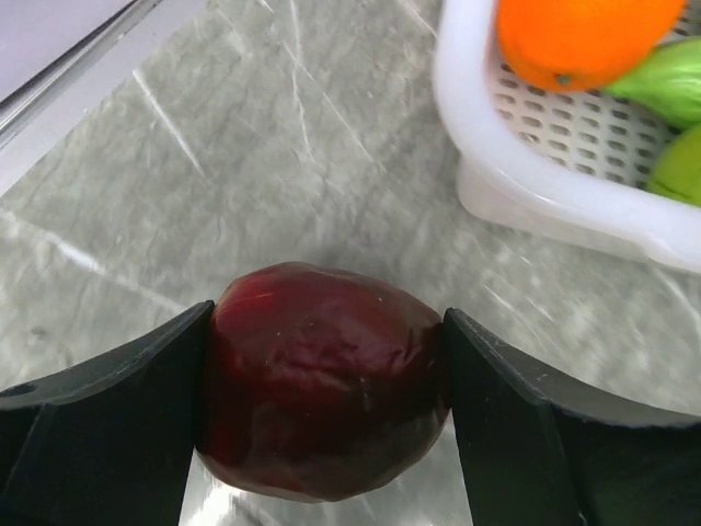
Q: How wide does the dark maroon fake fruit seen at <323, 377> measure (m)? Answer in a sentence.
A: Edge to edge, the dark maroon fake fruit seen at <323, 377> spans 0.073 meters.
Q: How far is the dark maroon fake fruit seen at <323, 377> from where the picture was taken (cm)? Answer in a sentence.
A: The dark maroon fake fruit seen at <323, 377> has a depth from the camera of 10.9 centimeters.
